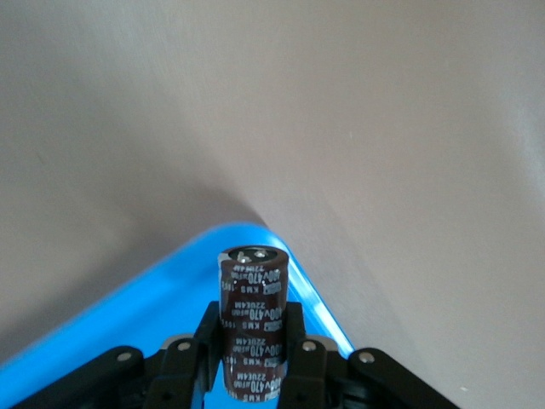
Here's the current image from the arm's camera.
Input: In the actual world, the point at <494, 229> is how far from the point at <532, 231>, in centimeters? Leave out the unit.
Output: 3.5
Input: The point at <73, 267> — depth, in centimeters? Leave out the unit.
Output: 20.2
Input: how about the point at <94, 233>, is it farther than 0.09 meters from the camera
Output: Yes
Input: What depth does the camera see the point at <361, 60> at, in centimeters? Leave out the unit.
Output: 21.6
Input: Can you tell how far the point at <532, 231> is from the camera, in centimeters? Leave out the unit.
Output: 25.9
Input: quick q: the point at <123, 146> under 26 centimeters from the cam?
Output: Yes
